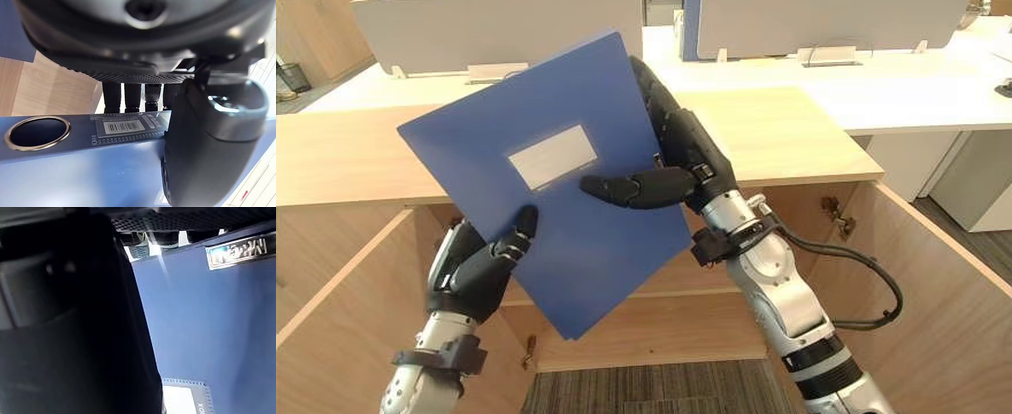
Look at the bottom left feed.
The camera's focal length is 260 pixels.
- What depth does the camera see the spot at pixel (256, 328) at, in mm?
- Maybe 92 millimeters.
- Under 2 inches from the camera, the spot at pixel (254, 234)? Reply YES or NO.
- NO
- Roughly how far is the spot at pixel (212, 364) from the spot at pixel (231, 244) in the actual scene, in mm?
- ~52 millimeters
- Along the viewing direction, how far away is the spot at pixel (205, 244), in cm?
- About 9.3 centimeters.
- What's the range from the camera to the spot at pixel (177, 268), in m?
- I'd say 0.103 meters.
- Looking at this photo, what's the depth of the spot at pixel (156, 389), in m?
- The camera is 0.077 meters from the spot at pixel (156, 389).
